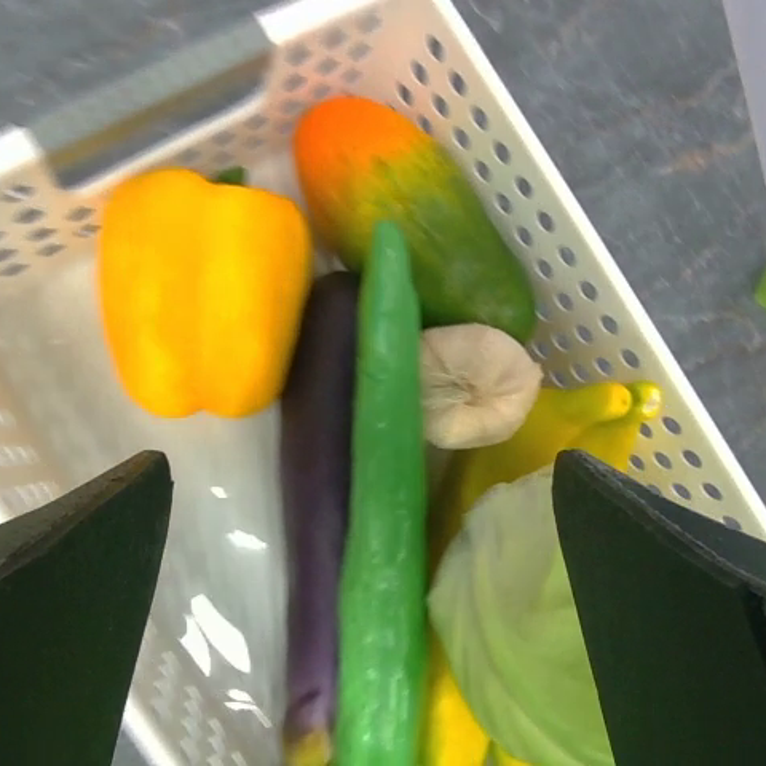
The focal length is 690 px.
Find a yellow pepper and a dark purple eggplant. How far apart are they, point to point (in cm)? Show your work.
Yellow pepper: pixel (205, 243), depth ≈ 22.2 cm
Dark purple eggplant: pixel (318, 394), depth ≈ 24.5 cm
Difference across the image ≈ 6.0 cm
Depth difference = 24.5 - 22.2 = 2.3 cm
Total distance = √(difference across the image² + depth difference²) = √(6.0² + 2.3²) = 6.4 cm
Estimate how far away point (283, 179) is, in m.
0.297
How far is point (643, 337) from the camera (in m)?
0.242
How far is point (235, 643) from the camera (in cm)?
27.1
